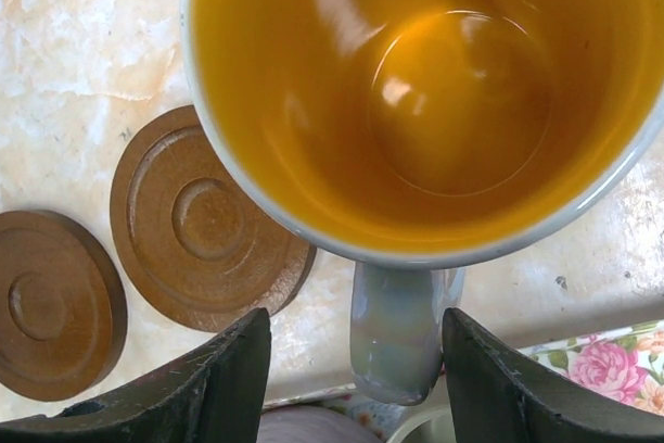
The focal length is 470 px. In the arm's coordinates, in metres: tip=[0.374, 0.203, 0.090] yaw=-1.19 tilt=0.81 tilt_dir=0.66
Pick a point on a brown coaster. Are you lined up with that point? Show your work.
Brown coaster: at (41, 298)
Spot straight below the gripper: (402, 282)
Offset right in the image: about -0.204 m
Offset up in the image: about -0.017 m
Image right, in the arm's axes = (cos(yaw), sin(yaw)) = (cos(-1.19), sin(-1.19)) = (0.372, -0.928)
Image up, in the arm's axes = (-sin(yaw), cos(yaw)) = (0.928, 0.372)
Move = offset right * image right + offset up * image up = -0.204 * (0.372, -0.928) + (-0.017) * (0.928, 0.372) = (-0.092, 0.183) m
Target = tip + move = (0.374, 0.203) + (-0.092, 0.183) = (0.282, 0.386) m
Length of the move = sqrt((-0.092)^2 + 0.183^2) = 0.205 m
Lined up (within 0.02 m)? 0.205 >= 0.02, so no
